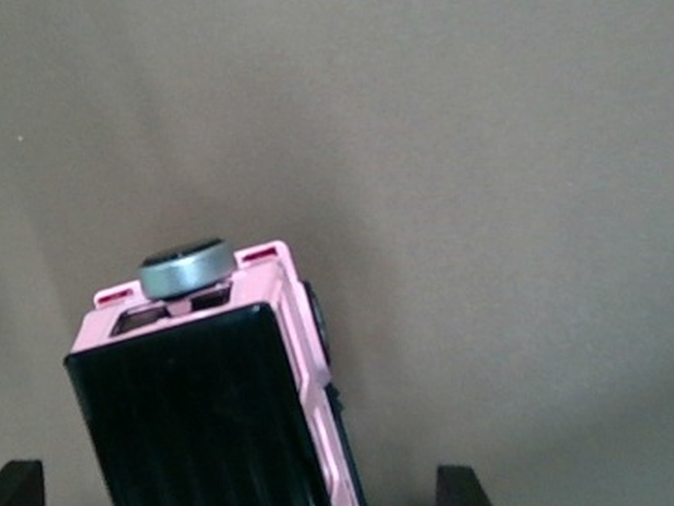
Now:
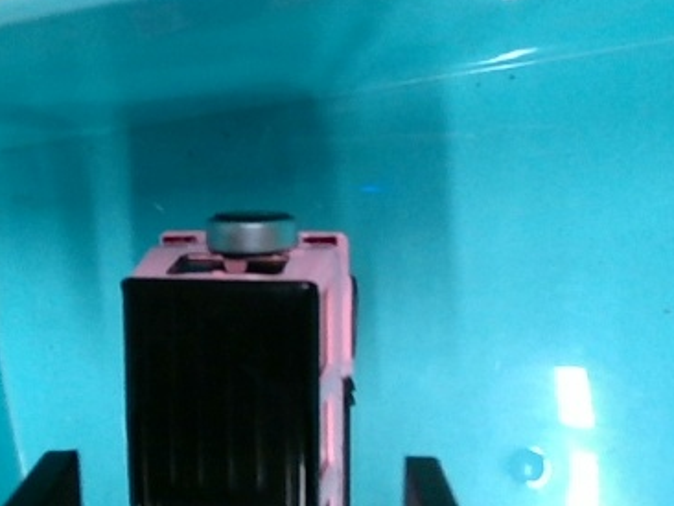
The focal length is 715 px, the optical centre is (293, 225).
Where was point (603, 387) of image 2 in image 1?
out of view
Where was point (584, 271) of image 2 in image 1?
out of view
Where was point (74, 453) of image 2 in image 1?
on the gripper
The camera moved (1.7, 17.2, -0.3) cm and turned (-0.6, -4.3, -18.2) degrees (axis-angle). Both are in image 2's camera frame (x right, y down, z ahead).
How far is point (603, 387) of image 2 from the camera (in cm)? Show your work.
Match in image 1: out of view, so can't triangulate
Depth by eye: about 19.4 cm
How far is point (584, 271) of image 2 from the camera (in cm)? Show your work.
Match in image 1: out of view, so can't triangulate
Depth by eye: about 19.2 cm
